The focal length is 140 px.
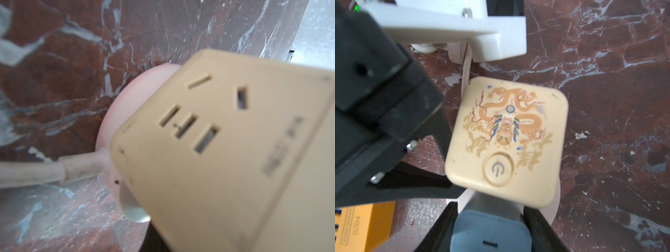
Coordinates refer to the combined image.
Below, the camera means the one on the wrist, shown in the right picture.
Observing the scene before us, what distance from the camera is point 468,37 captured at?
0.08m

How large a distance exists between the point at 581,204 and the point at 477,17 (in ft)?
0.57

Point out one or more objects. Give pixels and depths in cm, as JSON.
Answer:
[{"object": "blue plug", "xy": [489, 233], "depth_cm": 7.3}, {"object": "cream socket", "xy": [508, 135], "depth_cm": 7.6}]

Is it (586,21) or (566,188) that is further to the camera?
(586,21)

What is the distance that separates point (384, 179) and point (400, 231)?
11.5cm

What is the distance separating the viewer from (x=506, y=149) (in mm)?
74

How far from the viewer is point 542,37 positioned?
0.580 ft

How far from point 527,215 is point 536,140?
0.146ft

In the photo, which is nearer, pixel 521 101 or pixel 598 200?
pixel 521 101

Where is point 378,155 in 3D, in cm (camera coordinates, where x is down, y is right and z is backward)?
(1.2, -5.6, -5.8)

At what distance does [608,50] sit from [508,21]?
0.493ft

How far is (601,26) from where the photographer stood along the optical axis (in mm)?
178

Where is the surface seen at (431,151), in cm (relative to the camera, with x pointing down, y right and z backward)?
(2.7, -8.3, -15.7)

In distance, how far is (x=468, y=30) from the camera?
70 mm

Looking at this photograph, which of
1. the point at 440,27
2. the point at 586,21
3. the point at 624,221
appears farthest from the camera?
the point at 586,21

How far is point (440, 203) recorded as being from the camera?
149 millimetres

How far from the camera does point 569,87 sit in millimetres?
168

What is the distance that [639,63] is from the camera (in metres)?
0.17
